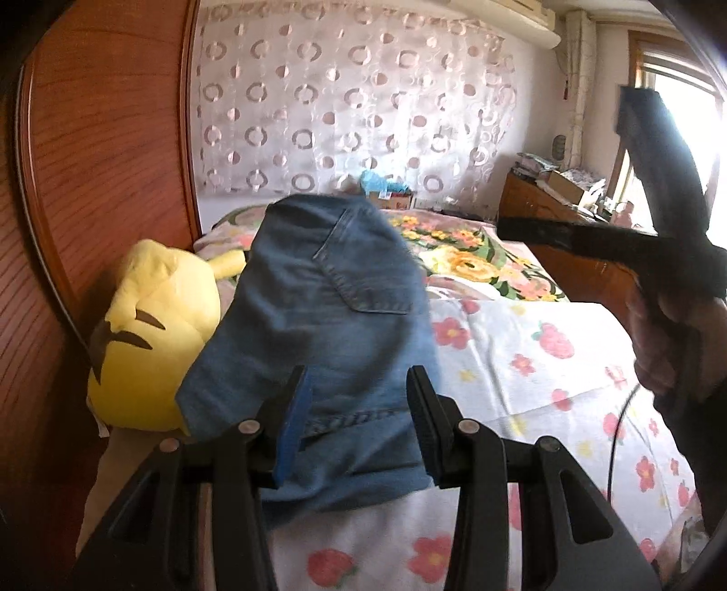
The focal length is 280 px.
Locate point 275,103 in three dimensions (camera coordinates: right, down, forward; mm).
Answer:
(-533, -1253, 1374)

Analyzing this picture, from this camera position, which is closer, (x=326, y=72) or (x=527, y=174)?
(x=326, y=72)

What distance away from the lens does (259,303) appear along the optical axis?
0.694 ft

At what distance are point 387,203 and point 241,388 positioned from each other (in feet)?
5.544

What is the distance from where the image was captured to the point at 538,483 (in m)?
0.050

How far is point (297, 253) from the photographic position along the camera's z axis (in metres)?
0.245

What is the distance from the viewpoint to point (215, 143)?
1.467m

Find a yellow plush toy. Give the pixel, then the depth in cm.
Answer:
(150, 328), 34.7 cm

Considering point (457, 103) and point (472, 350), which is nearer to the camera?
point (472, 350)

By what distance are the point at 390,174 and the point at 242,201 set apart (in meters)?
1.067

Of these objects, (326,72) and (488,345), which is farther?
(326,72)

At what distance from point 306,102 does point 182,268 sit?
1.540 meters

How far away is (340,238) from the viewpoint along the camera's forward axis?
0.258m

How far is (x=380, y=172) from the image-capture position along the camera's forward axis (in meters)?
1.802

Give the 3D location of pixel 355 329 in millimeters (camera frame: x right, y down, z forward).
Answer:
(-3, 19, 194)

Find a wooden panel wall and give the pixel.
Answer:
(100,159)

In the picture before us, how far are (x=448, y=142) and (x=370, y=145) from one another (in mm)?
558

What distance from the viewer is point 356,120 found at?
1.539 m

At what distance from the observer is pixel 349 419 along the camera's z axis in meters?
0.149

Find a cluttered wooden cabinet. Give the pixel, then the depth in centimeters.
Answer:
(536,204), 159.8 centimeters
